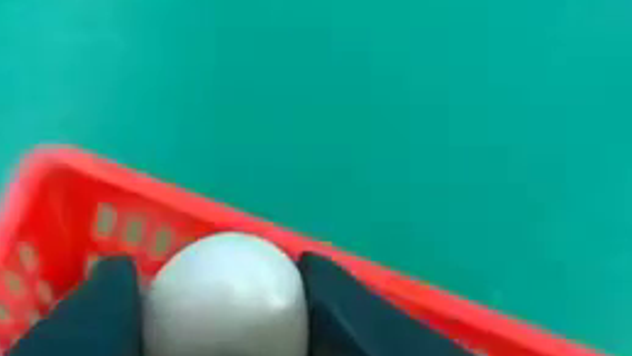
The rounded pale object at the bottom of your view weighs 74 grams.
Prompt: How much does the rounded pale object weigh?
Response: 74 grams

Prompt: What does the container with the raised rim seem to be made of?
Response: Plastic

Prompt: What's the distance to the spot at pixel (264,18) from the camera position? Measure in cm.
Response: Looks like 26.5 cm.

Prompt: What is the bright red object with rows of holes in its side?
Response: A plastic basket

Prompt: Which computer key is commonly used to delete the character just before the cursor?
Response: Backspace

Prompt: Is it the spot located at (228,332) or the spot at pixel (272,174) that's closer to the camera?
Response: The nearer one is the spot located at (228,332).

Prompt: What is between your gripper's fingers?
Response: A rounded white object

